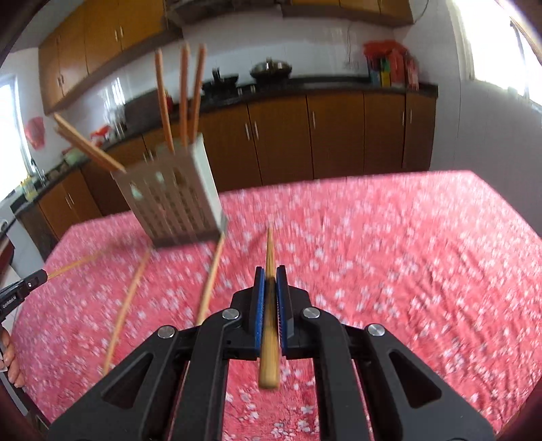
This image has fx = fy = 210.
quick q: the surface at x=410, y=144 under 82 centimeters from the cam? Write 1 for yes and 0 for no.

0

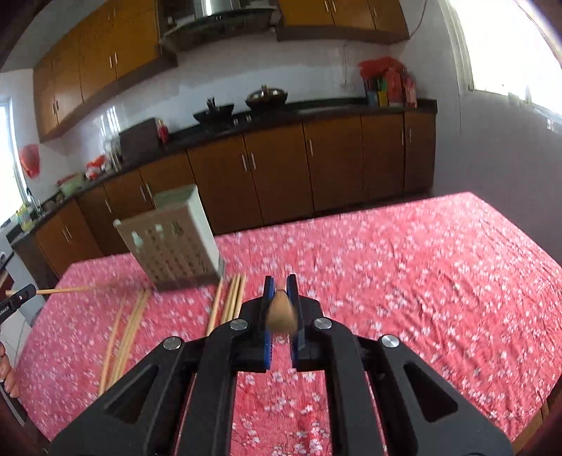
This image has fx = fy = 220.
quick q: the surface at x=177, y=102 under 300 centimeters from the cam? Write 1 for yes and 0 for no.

1

